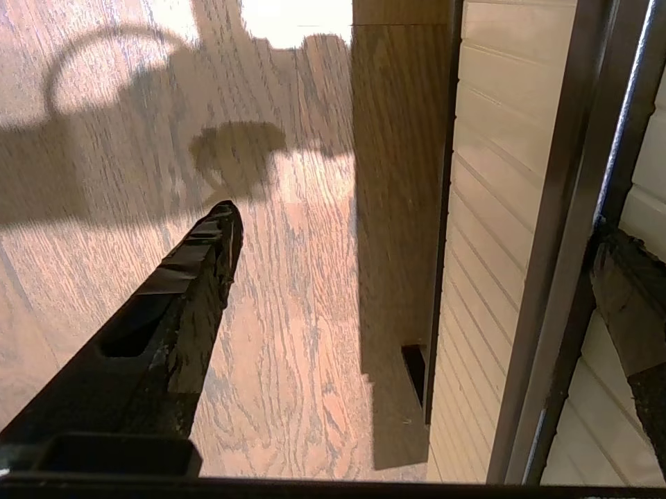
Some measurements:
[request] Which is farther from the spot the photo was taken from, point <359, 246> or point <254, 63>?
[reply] point <359, 246>
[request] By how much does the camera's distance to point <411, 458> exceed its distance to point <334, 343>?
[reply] approx. 11.2cm
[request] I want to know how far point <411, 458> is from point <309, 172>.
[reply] approx. 43.8cm
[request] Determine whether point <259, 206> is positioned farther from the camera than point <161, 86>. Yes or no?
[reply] yes
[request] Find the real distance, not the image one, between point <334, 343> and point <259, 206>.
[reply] approx. 18.3cm
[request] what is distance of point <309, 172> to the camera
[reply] approx. 40.6cm
